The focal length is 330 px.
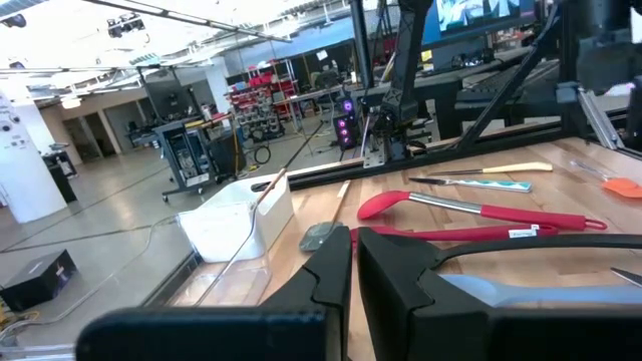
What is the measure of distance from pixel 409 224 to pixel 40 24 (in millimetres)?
5074

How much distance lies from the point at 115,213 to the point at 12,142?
151.4 cm

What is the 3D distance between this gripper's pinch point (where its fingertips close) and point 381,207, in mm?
296

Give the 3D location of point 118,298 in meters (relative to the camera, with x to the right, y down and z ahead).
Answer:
(-1.163, 0.652, 1.826)

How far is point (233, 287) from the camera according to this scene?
36.6cm

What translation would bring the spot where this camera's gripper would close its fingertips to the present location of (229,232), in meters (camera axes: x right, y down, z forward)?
(-0.136, 0.046, 0.323)

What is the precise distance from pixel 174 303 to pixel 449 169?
410 millimetres

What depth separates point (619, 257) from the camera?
0.263 metres

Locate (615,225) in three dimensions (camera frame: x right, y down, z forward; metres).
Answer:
(0.267, 0.038, 0.294)

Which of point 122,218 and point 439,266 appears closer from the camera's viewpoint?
point 439,266

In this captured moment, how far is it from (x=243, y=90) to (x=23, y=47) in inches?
99.36

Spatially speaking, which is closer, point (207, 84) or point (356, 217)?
point (356, 217)

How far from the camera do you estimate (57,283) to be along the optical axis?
2255 mm

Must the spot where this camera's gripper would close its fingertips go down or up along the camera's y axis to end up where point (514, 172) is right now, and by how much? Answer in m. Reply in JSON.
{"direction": "up", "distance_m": 0.033}

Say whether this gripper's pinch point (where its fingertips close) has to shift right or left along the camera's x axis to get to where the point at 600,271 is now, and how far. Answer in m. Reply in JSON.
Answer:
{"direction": "right", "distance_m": 0.210}

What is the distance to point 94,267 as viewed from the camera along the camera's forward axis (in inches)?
88.06

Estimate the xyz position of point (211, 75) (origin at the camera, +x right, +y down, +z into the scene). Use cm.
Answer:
(-149.3, -142.7, 428.5)

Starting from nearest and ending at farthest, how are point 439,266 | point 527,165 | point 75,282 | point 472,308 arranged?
point 472,308, point 439,266, point 527,165, point 75,282

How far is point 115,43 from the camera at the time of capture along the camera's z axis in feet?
13.018

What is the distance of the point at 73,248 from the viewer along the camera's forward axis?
2600 mm

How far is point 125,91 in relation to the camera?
434.4cm

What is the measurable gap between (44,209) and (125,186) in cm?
97.1

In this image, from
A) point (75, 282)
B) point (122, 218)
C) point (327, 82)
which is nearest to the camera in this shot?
point (75, 282)

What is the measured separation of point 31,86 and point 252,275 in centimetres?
519.0

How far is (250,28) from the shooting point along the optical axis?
4.217m

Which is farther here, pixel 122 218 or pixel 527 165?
pixel 122 218

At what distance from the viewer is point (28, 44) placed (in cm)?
375.0
